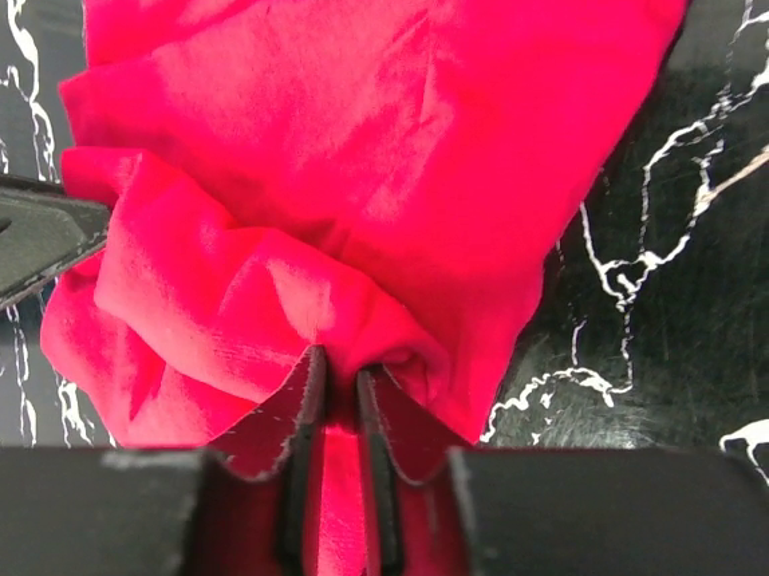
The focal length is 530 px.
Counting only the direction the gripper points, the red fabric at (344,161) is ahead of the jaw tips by 5.7 cm.
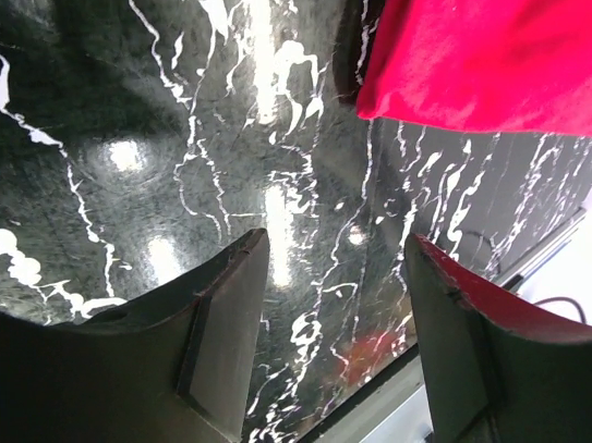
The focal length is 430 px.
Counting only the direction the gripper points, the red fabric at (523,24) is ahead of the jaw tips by 10.5 cm.
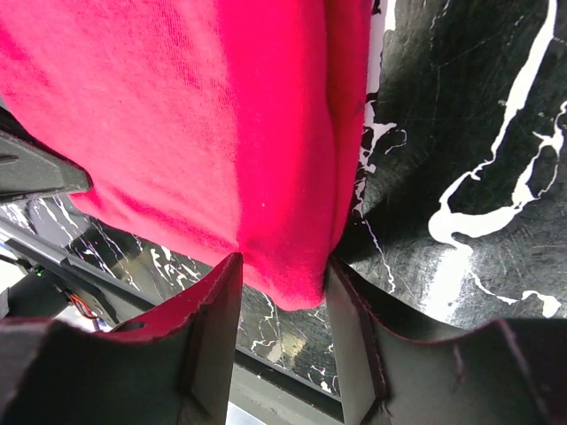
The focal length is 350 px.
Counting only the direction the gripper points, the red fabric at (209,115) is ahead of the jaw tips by 1.9 cm.
